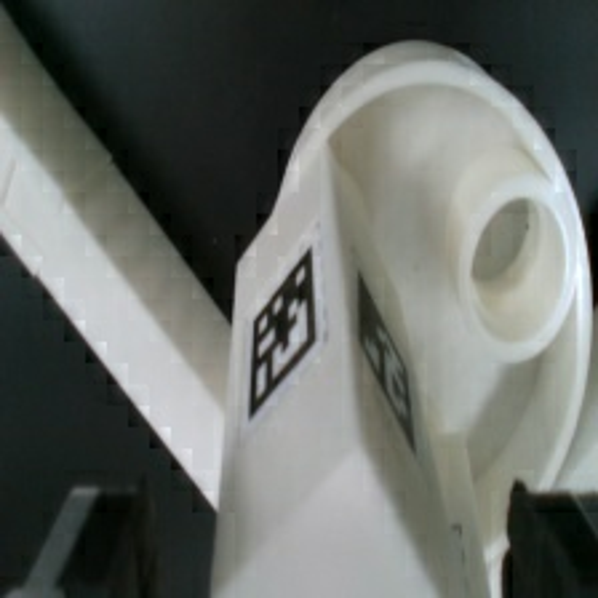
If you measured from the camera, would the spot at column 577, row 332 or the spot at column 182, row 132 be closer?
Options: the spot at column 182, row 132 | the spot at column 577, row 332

the spot at column 577, row 332

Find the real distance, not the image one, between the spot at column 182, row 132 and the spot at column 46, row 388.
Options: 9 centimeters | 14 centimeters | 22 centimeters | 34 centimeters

9 centimeters

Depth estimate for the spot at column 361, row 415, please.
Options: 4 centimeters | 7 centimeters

7 centimeters

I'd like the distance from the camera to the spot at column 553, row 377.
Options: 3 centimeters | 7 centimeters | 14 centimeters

14 centimeters

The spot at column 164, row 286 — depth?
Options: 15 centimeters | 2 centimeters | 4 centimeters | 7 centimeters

15 centimeters

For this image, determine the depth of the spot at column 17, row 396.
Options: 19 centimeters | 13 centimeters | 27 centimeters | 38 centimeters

19 centimeters

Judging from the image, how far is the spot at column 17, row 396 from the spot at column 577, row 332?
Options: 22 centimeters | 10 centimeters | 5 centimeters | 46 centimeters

22 centimeters

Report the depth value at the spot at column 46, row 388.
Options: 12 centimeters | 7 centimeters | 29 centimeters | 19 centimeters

19 centimeters

